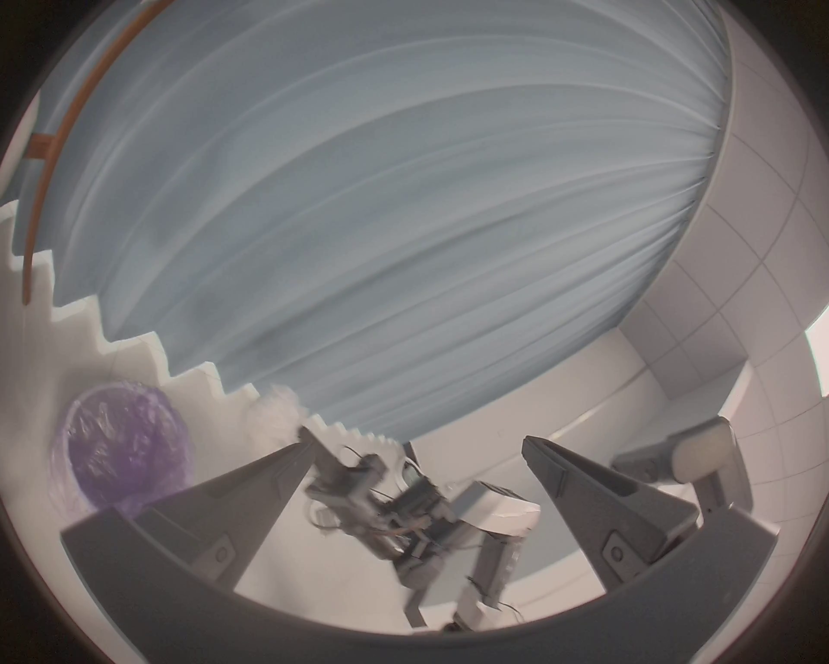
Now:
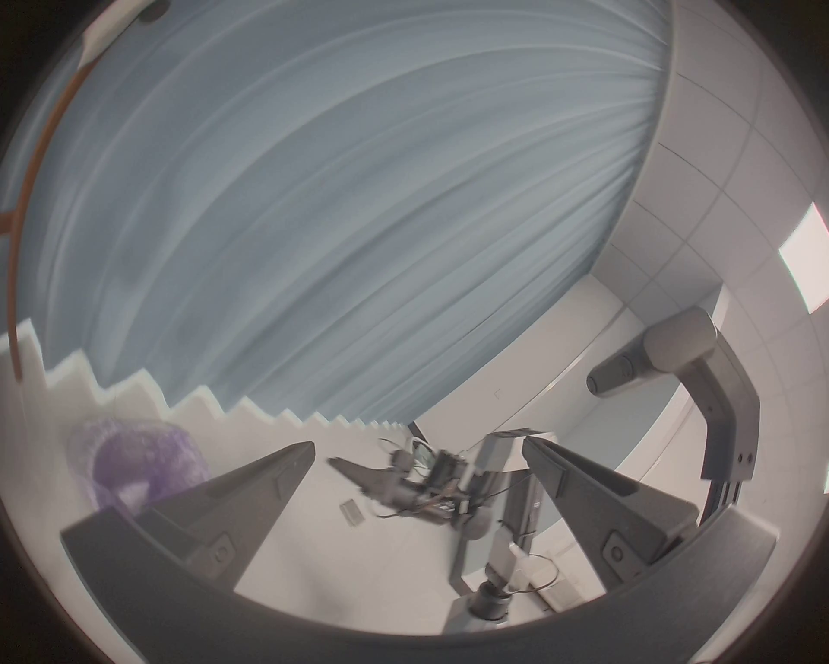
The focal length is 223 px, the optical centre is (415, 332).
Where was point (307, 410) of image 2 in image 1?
[308, 410]
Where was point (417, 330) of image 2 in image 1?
[437, 355]
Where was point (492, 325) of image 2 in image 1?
[511, 363]
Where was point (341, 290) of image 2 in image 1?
[371, 301]
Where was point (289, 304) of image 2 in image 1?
[315, 302]
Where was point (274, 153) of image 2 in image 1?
[334, 144]
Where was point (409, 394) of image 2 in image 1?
[413, 415]
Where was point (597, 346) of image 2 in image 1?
[611, 403]
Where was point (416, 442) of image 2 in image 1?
[407, 463]
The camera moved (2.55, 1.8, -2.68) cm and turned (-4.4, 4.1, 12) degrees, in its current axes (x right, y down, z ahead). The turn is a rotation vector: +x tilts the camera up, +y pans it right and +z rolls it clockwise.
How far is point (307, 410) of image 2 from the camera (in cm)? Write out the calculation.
Same point in image 1: (308, 410)
Lens distortion: too large to triangulate
Depth ≈ 88.6 cm
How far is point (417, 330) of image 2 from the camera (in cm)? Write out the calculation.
Same point in image 1: (437, 355)
Lens distortion: small
Corrected for the turn = (437, 355) rotated by (4.4, -4.1, -12) degrees = (423, 334)
Shift in x = 423 - 417 = 6 px, too small to triangulate
Depth ≈ 92.1 cm
